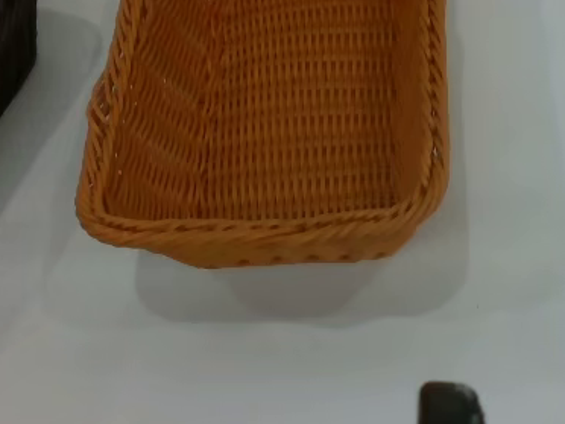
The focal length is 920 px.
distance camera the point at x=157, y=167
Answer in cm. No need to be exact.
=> Close to 53 cm.
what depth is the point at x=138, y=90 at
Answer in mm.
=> 529 mm.
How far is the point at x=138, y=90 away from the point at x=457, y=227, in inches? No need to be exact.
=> ~8 in
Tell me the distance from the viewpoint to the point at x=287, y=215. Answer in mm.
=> Somewhere near 538 mm.
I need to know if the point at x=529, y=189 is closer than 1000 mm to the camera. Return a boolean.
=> True
